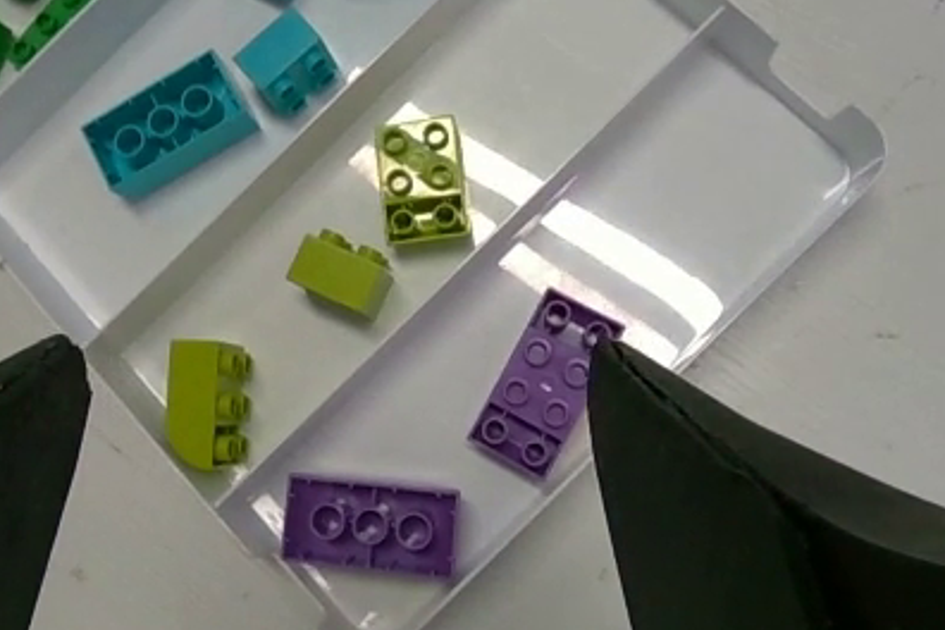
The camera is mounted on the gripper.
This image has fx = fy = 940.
width of the lime brick at pixel (425, 180) in scene: 3.2cm
the lime brick at pixel (425, 180) length: 4.9cm
depth to the purple bricks at pixel (371, 523): 34.2cm
